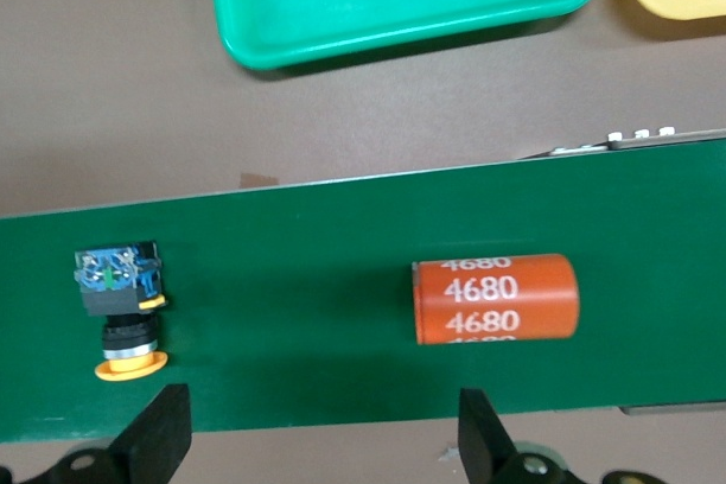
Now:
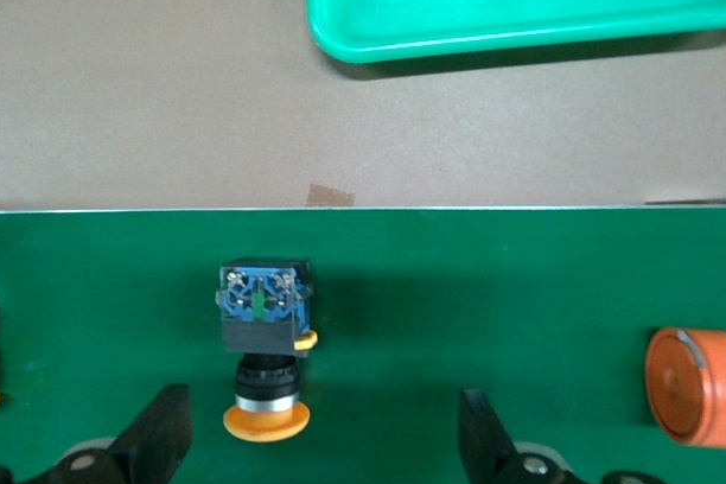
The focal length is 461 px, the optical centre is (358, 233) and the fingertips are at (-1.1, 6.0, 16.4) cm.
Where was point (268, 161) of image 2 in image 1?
[203, 157]
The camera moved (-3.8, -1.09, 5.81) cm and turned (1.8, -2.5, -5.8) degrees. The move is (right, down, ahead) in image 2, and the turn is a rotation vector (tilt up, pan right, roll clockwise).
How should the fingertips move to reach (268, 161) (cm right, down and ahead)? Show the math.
Match in image 1: (203, 157)
Lens distortion: small
Corrected for the turn = (203, 157) rotated by (-1.8, 2.5, 5.8) degrees = (233, 159)
Shift in x = 233 - 268 = -35 px
Pixels from centre = 233 - 358 = -125 px
Depth = (focal length * move right - pixels from centre * move ahead) / shift = (461 * (-3.8) - (-125) * 5.81) / (-35) = (-1751.8 - (-726.25)) / (-35) = -1025.55 / (-35) = 29.3 cm
Right of the camera = (x - centre x) * depth / focal length = (268 - 358) * 29.3 / 461 = -5.7 cm
Down from the camera = (y - centre y) * depth / focal length = (161 - 233) * 29.3 / 461 = -4.6 cm
Offset = (right, down, depth) - fingertips = (-5.7, -4.6, 29.3) - (-1.1, 6.0, 16.4) = (-4.6, -10.6, 12.9) cm
Is that point where the fingertips would close? no
